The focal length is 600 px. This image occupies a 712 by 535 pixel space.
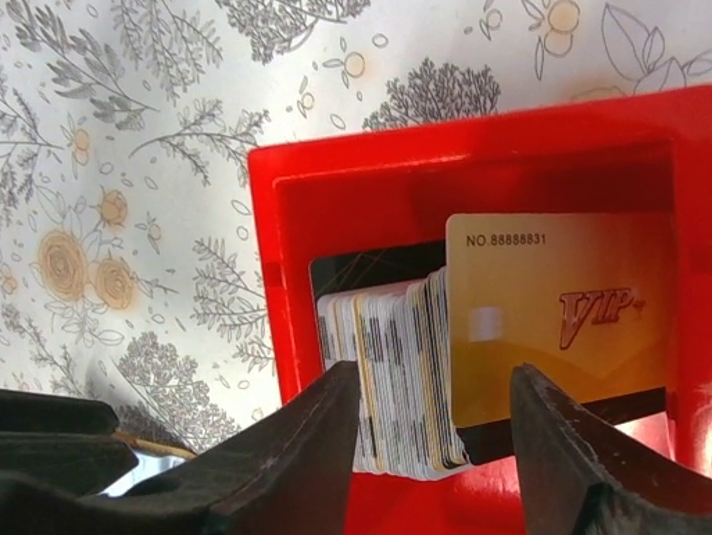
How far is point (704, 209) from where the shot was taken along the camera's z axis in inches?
4.59

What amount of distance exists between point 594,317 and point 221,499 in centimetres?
11.7

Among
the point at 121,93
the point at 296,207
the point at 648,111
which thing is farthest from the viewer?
the point at 121,93

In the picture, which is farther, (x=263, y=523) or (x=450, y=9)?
(x=450, y=9)

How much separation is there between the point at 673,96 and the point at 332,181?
8.6cm

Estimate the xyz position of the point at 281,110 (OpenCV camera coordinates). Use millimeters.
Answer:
(-30, -65, 260)

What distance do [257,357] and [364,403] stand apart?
0.416 ft

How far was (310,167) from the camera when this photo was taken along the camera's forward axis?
0.16m

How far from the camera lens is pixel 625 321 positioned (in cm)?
15.6

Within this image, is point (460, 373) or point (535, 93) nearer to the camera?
point (460, 373)

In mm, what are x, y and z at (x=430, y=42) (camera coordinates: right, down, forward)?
(28, -82, 221)

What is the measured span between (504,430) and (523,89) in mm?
119

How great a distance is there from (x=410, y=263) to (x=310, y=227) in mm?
32

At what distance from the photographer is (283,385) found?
17.8 cm

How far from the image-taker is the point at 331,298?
0.17 meters

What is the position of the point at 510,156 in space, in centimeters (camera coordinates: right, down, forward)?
(3.5, -2.5, 13.3)

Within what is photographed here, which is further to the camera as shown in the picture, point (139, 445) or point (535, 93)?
point (139, 445)

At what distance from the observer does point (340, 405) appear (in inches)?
4.67

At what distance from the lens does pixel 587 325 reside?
0.15 m

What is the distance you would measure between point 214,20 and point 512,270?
7.59 inches

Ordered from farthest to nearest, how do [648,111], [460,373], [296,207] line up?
1. [296,207]
2. [460,373]
3. [648,111]

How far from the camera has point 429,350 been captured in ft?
0.51

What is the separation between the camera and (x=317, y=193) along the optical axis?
16.8 centimetres
